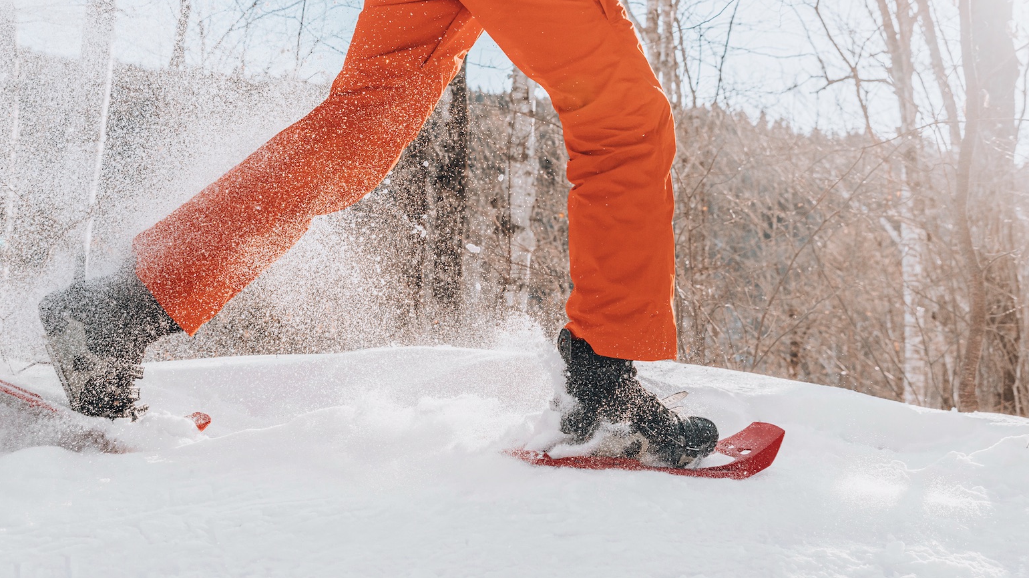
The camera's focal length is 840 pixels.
What distance separates the spot at (x=270, y=214) from the black winter boot at (x=628, y=408)? No need to be exact. 0.7 metres
hey which is further back, the black winter boot at (x=628, y=408) or the spot at (x=419, y=62) the spot at (x=419, y=62)
Based on this photo, what's the distance between the spot at (x=419, y=62) and the spot at (x=58, y=311)? No need to be exact. 0.8 metres
